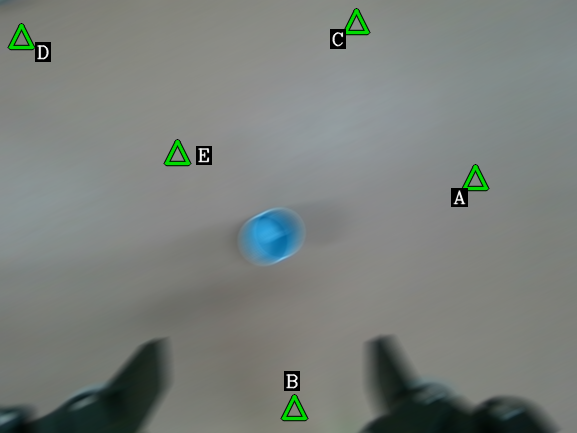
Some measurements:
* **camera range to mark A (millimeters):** 606
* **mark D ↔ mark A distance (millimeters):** 808
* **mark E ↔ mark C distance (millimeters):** 374
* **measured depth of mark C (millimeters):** 572
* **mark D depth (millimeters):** 579
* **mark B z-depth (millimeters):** 669
